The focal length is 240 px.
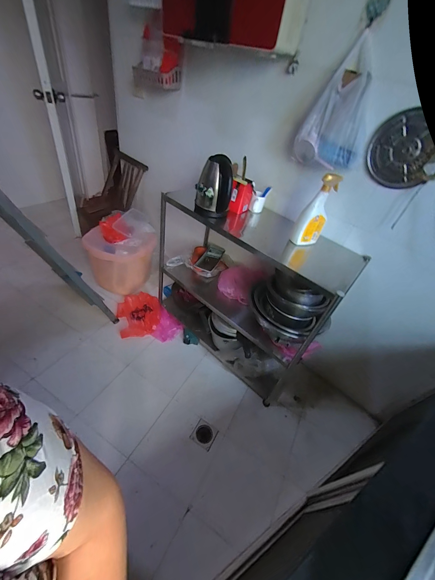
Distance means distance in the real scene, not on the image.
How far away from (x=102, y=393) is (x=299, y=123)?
146.1cm

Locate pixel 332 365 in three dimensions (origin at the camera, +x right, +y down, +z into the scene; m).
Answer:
(0.651, 0.429, 1.390)

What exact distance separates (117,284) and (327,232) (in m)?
1.267

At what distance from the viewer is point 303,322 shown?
3.487 feet

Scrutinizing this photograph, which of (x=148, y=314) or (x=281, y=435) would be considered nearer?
(x=281, y=435)

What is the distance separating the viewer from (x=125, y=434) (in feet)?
3.439

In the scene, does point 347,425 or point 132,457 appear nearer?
point 132,457

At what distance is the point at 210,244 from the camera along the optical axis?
156.0 cm

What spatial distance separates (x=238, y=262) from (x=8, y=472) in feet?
4.708

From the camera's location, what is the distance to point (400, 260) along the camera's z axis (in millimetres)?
948

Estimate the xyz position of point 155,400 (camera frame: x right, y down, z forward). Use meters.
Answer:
(-0.297, 0.531, 1.176)

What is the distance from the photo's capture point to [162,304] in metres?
1.560

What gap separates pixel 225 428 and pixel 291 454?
12.67 inches

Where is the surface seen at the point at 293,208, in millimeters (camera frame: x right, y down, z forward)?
(377, -405, 1217)

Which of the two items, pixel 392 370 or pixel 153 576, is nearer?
pixel 153 576

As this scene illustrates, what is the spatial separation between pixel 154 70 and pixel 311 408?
1.902m

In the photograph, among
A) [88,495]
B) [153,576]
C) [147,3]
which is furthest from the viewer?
[147,3]

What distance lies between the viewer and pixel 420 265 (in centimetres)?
91.1

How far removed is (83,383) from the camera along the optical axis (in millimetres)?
1181

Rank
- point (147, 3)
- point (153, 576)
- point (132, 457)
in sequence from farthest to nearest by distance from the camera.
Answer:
point (147, 3) → point (132, 457) → point (153, 576)

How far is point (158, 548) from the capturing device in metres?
0.840

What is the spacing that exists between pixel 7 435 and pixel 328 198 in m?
1.161

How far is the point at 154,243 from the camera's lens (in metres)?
1.763
